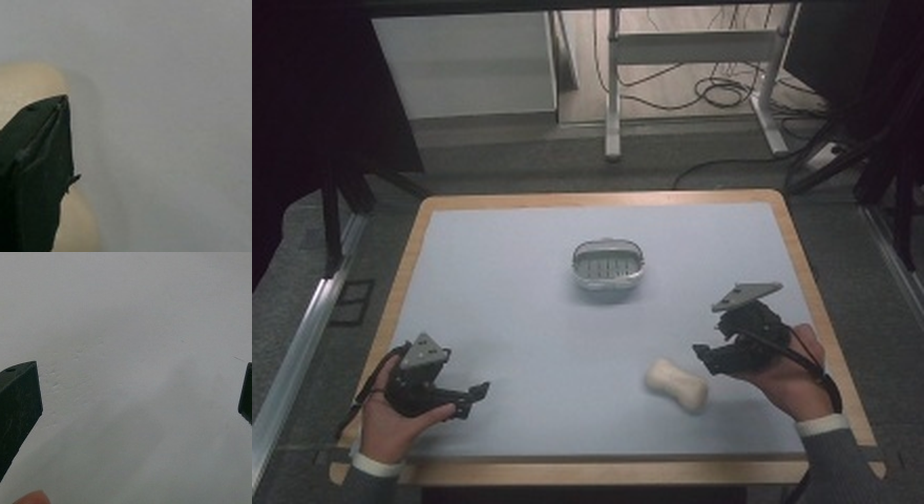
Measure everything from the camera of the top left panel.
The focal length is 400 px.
Input: How far does the soap located at (4,93) lie from the point of view of this shot?
Output: 198 mm
Input: Pixel (234,6) and the soap located at (4,93): distance?
Output: 130 mm
Input: What's the z-distance of pixel (167,38) from the camera?
Output: 211 mm
Input: Length of the straight line joining pixel (167,38) and pixel (119,241)?
Output: 105 mm
